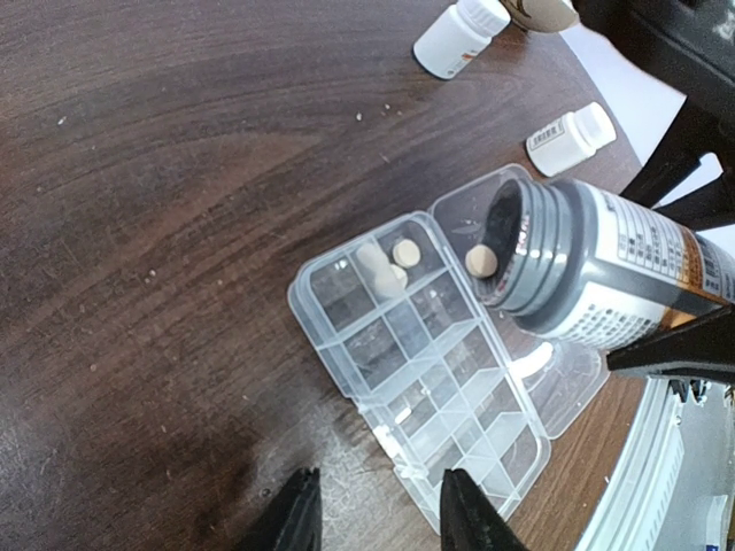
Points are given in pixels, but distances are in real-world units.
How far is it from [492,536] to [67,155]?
0.540ft

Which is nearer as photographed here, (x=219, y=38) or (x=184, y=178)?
(x=184, y=178)

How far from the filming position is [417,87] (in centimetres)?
20.3

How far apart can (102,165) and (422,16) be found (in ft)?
0.78

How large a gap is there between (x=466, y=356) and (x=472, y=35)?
17.4cm

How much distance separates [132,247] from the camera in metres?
0.11

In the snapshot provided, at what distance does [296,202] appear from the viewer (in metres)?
0.14

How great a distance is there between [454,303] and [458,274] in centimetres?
1.3

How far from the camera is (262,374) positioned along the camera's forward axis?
12.0 cm

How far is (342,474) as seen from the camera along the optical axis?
124mm

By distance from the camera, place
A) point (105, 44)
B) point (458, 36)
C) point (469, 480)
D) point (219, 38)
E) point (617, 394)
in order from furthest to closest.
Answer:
point (617, 394) → point (458, 36) → point (219, 38) → point (105, 44) → point (469, 480)

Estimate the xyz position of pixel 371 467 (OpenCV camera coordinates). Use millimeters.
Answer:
(-2, 65, 131)

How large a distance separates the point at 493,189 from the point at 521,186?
0.11 meters

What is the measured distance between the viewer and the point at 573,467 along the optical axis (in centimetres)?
19.2

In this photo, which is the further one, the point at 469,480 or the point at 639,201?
the point at 639,201

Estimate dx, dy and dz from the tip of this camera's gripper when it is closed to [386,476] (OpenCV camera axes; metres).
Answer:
(0.002, 0.018, 0.039)

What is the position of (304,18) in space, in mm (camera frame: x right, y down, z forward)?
(-40, -146, 173)

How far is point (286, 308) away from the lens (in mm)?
131

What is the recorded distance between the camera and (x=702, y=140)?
0.09 metres

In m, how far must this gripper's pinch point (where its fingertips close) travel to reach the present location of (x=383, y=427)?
0.03

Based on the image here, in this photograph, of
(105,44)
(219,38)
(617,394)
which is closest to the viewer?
(105,44)

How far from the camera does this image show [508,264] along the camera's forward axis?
10.1cm

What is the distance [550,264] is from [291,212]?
93mm

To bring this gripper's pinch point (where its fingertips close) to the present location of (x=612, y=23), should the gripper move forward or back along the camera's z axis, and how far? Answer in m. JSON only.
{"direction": "back", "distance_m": 0.058}

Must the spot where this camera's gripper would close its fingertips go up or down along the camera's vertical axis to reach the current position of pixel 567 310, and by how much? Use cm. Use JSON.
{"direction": "up", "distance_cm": 4.7}

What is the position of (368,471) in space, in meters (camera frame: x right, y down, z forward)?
(-0.004, 0.066, 0.130)

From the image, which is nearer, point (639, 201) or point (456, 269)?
point (639, 201)
